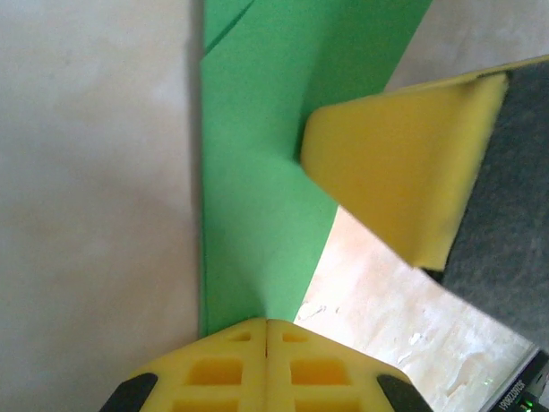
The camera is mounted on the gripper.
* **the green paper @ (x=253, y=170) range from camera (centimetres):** 7.8
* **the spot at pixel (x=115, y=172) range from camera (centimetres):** 6.1
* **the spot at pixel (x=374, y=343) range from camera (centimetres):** 13.9
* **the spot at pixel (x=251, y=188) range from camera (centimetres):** 7.9
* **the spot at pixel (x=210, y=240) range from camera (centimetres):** 7.6
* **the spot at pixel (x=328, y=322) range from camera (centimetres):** 11.5
